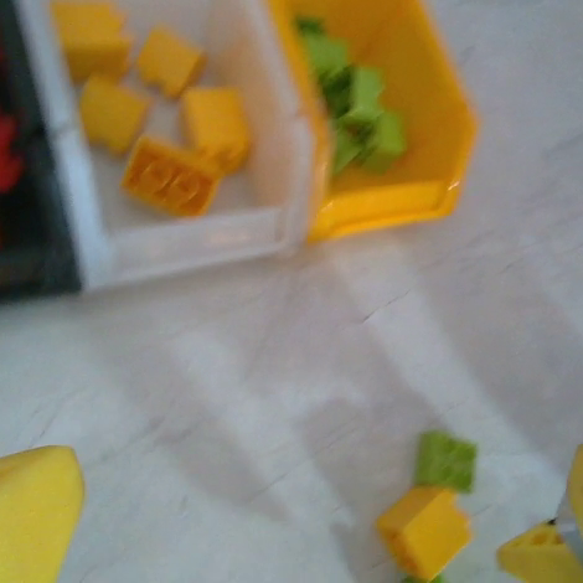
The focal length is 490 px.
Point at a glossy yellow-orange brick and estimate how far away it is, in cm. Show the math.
Location: (424, 530)
Edges: (395, 558), (457, 504)
Span in pixels = sqrt((457 - 395)^2 + (558 - 504)^2) = 82 px
Real span ≈ 4.8 cm
Depth = focal length * real span / span in pixels = 490 * 4.8 / 82 = 28.7 cm
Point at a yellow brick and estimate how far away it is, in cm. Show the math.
Location: (171, 62)
Edges: (156, 84), (183, 40)
Span in pixels = sqrt((183 - 156)^2 + (84 - 40)^2) = 52 px
Real span ≈ 3.1 cm
Depth = focal length * real span / span in pixels = 490 * 3.1 / 52 = 29.2 cm
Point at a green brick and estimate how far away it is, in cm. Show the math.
Location: (447, 458)
Edges: (418, 455), (474, 465)
Span in pixels = sqrt((474 - 418)^2 + (465 - 455)^2) = 57 px
Real span ≈ 3.5 cm
Depth = focal length * real span / span in pixels = 490 * 3.5 / 57 = 30.1 cm
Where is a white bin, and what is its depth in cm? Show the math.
Location: (257, 217)
Edges: (53, 142), (293, 84)
Span in pixels = sqrt((293 - 53)^2 + (142 - 84)^2) = 247 px
Real span ≈ 12.2 cm
Depth = focal length * real span / span in pixels = 490 * 12.2 / 247 = 24.2 cm
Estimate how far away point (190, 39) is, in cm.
32.8
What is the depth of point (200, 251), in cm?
25.8
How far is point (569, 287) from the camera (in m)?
0.42
